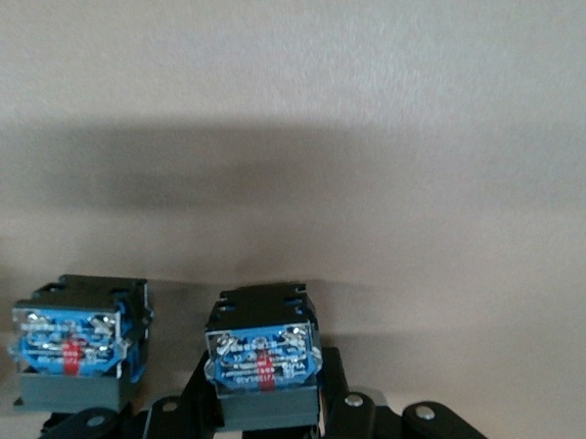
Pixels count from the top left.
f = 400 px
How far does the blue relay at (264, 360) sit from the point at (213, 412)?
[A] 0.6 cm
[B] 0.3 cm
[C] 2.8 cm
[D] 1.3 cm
[C]
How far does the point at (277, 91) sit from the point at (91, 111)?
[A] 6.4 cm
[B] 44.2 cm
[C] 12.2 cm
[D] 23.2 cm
[A]
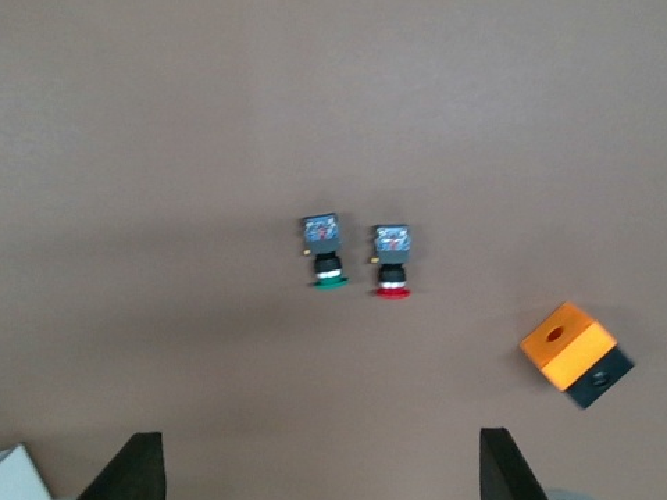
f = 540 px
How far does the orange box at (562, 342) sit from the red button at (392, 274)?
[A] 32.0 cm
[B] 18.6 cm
[B]
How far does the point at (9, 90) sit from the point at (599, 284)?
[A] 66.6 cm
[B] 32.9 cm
[A]
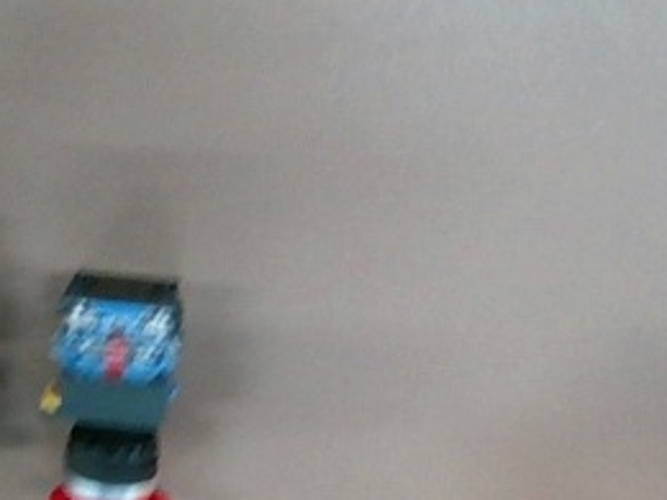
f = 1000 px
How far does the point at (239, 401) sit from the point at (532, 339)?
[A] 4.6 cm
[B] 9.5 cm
[B]
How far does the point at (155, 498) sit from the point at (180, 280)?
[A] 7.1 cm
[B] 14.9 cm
[A]
